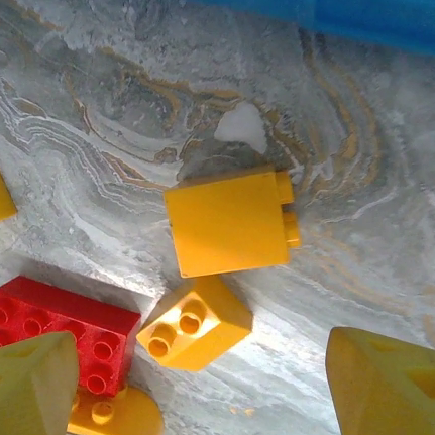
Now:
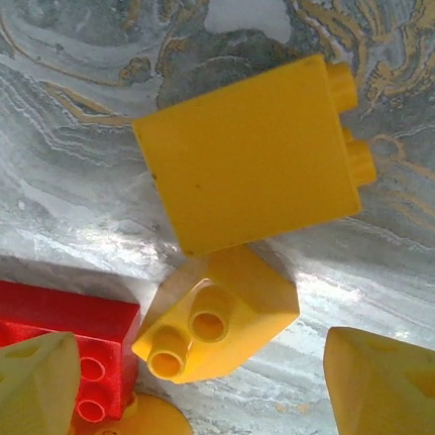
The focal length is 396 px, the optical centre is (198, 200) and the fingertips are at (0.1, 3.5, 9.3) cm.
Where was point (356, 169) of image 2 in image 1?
[289, 238]
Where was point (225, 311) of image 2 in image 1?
[202, 318]
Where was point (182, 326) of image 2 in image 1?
[172, 323]
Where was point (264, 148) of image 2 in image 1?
[237, 218]
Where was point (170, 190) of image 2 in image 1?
[179, 234]
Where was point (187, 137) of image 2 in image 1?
[194, 205]
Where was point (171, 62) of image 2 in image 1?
[189, 153]
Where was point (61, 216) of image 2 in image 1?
[97, 242]
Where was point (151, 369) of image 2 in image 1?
[147, 352]
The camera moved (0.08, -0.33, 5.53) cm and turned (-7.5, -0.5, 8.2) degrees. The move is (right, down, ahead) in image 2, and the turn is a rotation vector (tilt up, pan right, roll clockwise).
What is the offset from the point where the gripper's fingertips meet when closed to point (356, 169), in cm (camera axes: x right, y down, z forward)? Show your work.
Same point in image 1: (289, 238)
Lens distortion: small
Corrected for the turn = (289, 238) rotated by (7.5, 0.5, -8.2) degrees = (293, 173)
Disparity in x = 293 - 356 = -63 px
Pixels from centre = 293 - 198 = 95 px
Depth = (focal length · move right - pixels from centre · move ahead) / disparity = (396 · 0.08 - 95 · 5.53) / (-63) = (31.68 - 525.35) / (-63) = -493.67 / (-63) = 7.8 cm
Right of the camera = (x - centre x) · depth / focal length = (356 - 198) · 7.8 / 396 = 3.1 cm
Down from the camera = (y - centre y) · depth / focal length = (169 - 200) · 7.8 / 396 = -0.6 cm
Offset = (right, down, depth) - fingertips = (3.1, -0.6, 7.8) - (0.1, 3.5, 9.3) = (3.0, -4.1, -1.5) cm
Is that point where the fingertips would close? no
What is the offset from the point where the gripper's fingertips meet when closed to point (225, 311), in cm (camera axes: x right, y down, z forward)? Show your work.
Same point in image 1: (202, 318)
Lens distortion: small
Corrected for the turn = (202, 318) rotated by (7.5, 0.5, -8.2) degrees = (218, 262)
Disparity in y = 262 - 311 = -49 px
Pixels from centre = 262 - 200 = 62 px
Depth = (focal length · move down - pixels from centre · move ahead) / disparity = (396 · (-0.33) - 62 · 5.53) / (-49) = (-130.68 - 342.86) / (-49) = -473.54 / (-49) = 9.7 cm
Right of the camera = (x - centre x) · depth / focal length = (225 - 198) · 9.7 / 396 = 0.7 cm
Down from the camera = (y - centre y) · depth / focal length = (311 - 200) · 9.7 / 396 = 2.7 cm
Offset = (right, down, depth) - fingertips = (0.7, 2.7, 9.7) - (0.1, 3.5, 9.3) = (0.6, -0.8, 0.4) cm
Is that point where the fingertips would close? maybe
